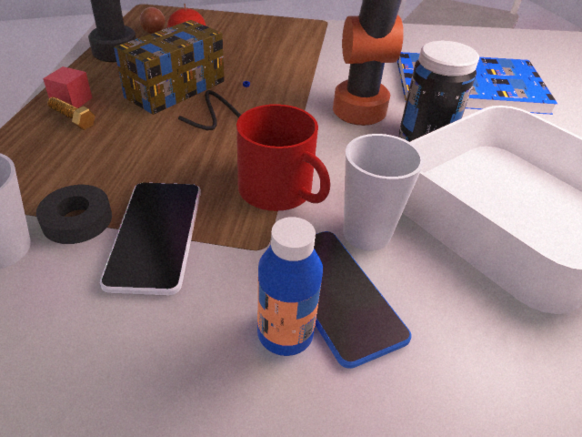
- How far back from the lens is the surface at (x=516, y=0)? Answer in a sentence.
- The distance between the camera and the surface at (x=516, y=0) comes out to 227.1 centimeters.
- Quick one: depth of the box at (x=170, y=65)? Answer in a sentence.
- The box at (x=170, y=65) appears at a camera distance of 63.7 centimeters.
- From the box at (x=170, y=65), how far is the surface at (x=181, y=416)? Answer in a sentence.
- Going straight from the box at (x=170, y=65) to the surface at (x=181, y=416) covers 45.4 centimeters.
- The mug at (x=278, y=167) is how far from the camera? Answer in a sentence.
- The mug at (x=278, y=167) sits 48.5 centimeters from the camera.
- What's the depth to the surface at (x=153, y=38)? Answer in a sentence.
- The estimated depth of the surface at (x=153, y=38) from the camera is 65.6 centimeters.
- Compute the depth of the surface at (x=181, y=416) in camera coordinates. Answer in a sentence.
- From the lens, the surface at (x=181, y=416) is about 35.4 centimeters away.
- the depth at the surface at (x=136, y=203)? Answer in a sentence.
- The surface at (x=136, y=203) is at a depth of 50.9 centimeters.
